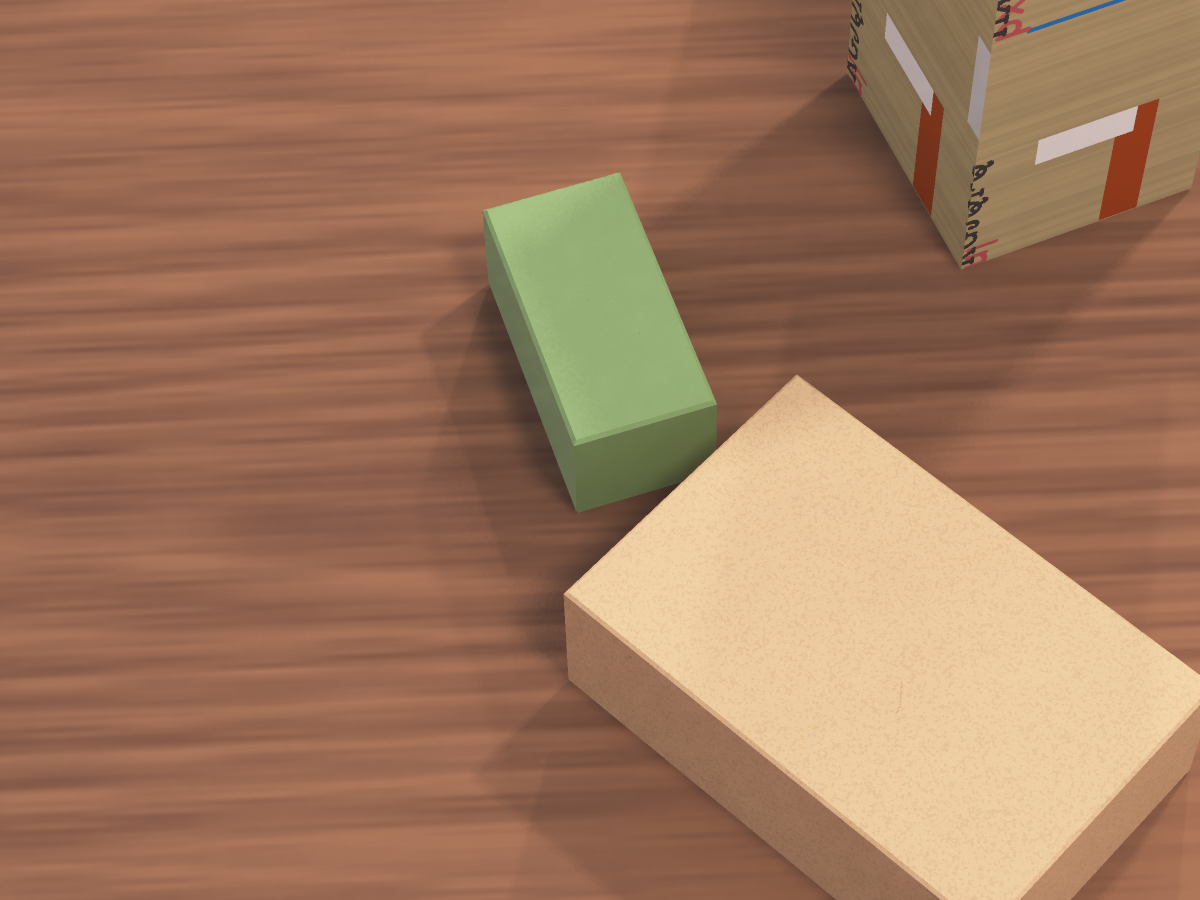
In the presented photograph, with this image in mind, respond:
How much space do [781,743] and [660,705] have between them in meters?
0.036

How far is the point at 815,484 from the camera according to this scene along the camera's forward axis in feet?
2.361

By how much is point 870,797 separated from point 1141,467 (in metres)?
0.139

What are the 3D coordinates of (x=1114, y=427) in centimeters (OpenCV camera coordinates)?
(12.7, -0.6, 77.7)

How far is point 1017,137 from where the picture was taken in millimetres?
761

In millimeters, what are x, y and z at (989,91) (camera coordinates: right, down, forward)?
(92, -85, 740)

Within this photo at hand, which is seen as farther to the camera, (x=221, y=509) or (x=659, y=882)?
(x=221, y=509)

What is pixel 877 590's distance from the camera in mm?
705

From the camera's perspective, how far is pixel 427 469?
77.4 cm

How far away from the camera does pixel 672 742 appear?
0.720 metres

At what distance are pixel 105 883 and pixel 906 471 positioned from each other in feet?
0.677

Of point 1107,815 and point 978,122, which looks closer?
point 1107,815

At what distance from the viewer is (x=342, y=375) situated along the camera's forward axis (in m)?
0.789

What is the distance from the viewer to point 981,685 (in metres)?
0.692

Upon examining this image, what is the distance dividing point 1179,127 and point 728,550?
174 mm

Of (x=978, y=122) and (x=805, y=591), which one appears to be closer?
(x=805, y=591)

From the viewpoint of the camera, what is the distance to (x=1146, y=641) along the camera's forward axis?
0.697 meters

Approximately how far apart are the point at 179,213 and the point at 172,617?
4.73 inches

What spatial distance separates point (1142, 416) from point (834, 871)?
0.502 ft

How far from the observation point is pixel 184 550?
0.763 m

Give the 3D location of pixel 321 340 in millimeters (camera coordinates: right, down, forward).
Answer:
(-71, -28, 795)
